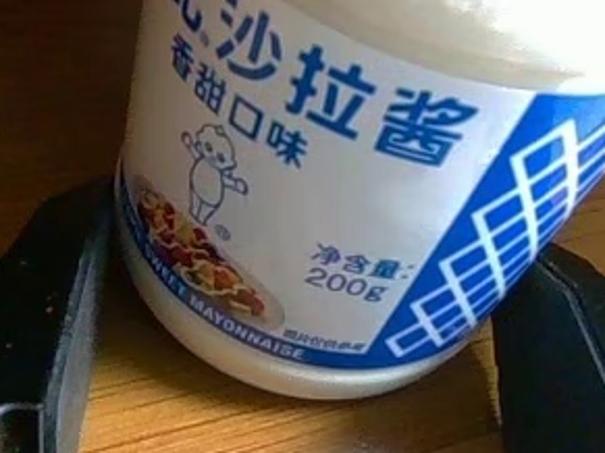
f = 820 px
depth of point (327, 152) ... 7.0 cm
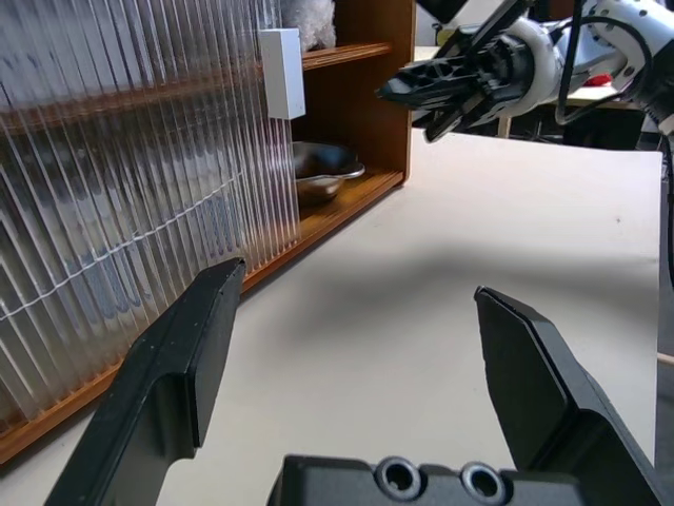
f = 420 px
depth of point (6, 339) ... 19.8 cm
